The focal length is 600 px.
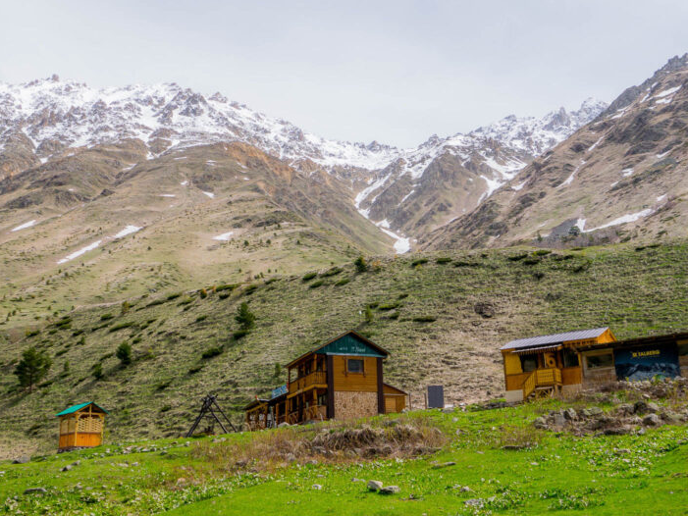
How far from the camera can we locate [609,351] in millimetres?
35603

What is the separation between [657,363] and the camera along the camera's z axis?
34068mm

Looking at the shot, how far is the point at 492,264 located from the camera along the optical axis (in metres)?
72.3

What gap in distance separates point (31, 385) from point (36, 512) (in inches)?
1933

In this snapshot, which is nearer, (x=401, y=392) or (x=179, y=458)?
(x=179, y=458)

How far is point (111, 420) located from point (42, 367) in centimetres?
1816

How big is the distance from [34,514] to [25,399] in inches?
1826

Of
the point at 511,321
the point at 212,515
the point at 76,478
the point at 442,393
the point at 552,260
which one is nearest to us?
the point at 212,515

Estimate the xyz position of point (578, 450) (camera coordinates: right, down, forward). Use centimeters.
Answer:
(789, 653, 2071)

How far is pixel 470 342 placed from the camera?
54.2m

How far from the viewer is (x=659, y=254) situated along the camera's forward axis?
219 feet

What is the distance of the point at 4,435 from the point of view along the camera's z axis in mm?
50988

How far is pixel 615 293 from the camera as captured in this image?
58.9 meters

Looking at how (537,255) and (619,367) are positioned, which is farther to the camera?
(537,255)

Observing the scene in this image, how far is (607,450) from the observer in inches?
790

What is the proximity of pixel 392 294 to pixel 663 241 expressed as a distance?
33479 mm

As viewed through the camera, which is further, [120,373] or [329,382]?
[120,373]

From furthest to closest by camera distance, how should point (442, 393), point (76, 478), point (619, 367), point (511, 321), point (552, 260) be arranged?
point (552, 260) → point (511, 321) → point (442, 393) → point (619, 367) → point (76, 478)

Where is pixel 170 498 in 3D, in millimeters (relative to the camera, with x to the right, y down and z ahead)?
(-5878, 8156, 19788)

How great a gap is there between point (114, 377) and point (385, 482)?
48.6 meters

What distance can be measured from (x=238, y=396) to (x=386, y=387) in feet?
47.3

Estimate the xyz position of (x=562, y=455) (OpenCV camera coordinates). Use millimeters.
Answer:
(7234, 6577, 20317)

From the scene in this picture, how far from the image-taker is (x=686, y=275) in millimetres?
59788
